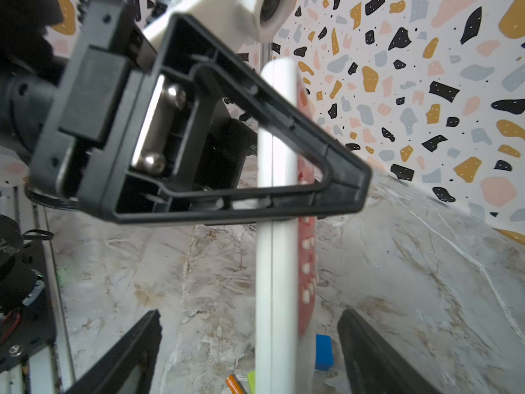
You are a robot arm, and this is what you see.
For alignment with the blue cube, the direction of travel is right.
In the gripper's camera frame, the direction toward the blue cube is down.
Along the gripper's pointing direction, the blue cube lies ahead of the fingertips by 11 centimeters.
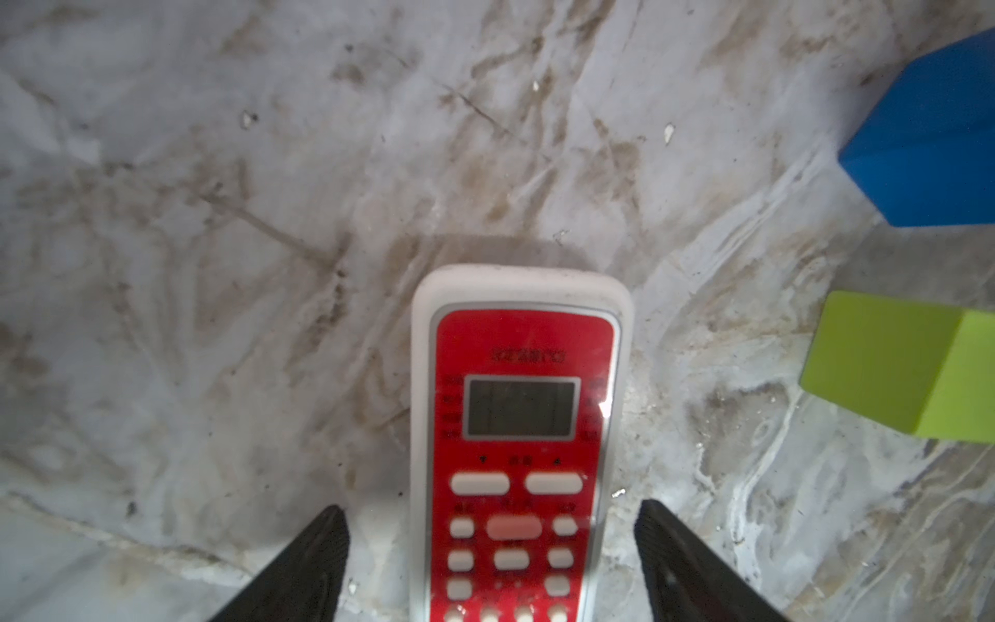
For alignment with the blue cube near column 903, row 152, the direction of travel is right.
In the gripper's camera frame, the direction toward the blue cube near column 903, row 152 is up.
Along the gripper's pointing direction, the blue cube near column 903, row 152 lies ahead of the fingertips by 3 centimeters.
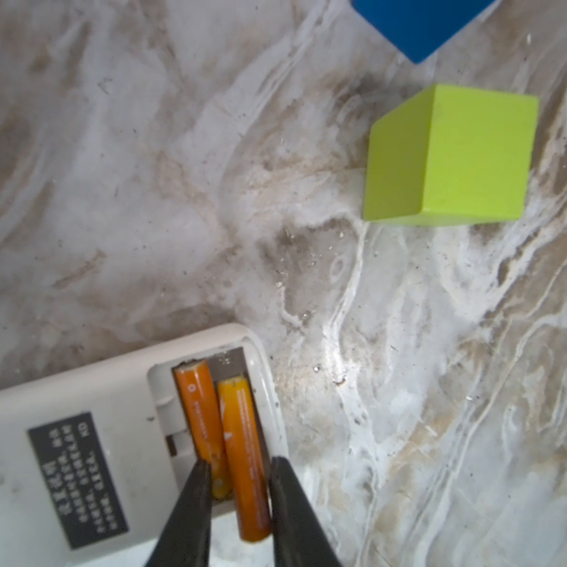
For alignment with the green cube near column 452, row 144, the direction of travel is right.
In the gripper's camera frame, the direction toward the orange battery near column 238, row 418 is up.
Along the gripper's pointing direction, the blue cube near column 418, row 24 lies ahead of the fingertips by 6 centimeters.
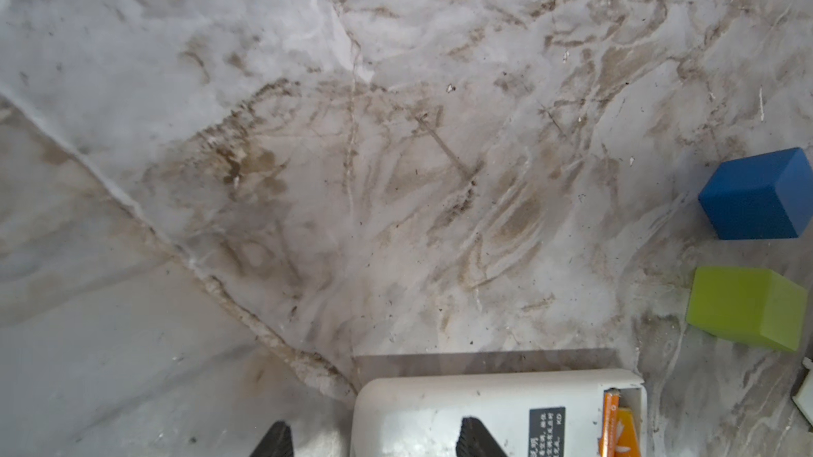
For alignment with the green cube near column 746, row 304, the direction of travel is right.
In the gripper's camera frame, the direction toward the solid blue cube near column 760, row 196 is up.
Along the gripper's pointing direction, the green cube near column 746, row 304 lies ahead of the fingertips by 7 centimeters.
